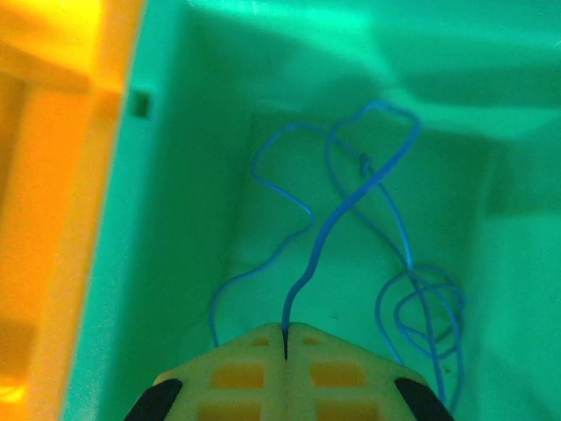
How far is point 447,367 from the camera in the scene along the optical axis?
136 mm

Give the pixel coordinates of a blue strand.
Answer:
(337, 213)

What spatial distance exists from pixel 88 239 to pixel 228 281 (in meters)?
0.075

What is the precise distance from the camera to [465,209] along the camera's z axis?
13.8 cm

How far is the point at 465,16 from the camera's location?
0.069 metres

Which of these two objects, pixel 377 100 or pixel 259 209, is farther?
pixel 259 209

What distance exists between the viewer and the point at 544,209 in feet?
0.321

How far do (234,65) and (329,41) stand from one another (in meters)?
0.032

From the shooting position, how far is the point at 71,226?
0.081 metres

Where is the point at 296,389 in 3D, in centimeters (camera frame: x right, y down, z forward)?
(0.3, 3.1, 6.1)

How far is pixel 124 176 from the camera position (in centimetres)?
7.8

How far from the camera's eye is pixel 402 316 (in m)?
0.139

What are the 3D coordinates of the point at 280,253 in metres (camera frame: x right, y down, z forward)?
(-0.001, 0.017, 0.147)

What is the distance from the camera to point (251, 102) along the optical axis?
126 mm

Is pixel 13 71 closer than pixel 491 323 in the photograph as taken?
No

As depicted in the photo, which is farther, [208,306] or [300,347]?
[208,306]

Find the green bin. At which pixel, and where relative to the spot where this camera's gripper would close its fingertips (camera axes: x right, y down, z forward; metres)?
(175, 193), offset (-0.030, -0.040, 0.000)

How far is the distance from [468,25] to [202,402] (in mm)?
88

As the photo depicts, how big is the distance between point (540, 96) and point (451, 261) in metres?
0.071
